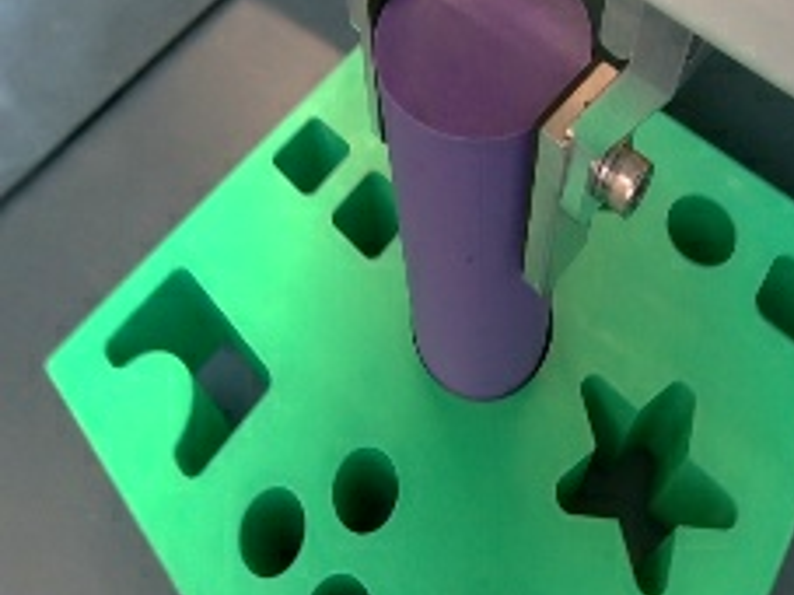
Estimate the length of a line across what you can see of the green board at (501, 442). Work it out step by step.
Physical size ≈ 24.6 cm
Endpoints: (122, 288), (780, 555)
Size in the image = √((780 − 122)² + (555 − 288)²) = 710 px
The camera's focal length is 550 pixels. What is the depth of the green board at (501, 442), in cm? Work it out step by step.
Distance from the camera = focal length × physical size ÷ size in the image = 550 × 24.6 ÷ 710 = 19.1 cm
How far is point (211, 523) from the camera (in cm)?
17.9
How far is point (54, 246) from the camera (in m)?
0.294
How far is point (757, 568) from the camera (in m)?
0.165
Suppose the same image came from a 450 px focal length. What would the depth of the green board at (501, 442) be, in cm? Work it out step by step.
Distance from the camera = focal length × physical size ÷ size in the image = 450 × 24.6 ÷ 710 = 15.6 cm
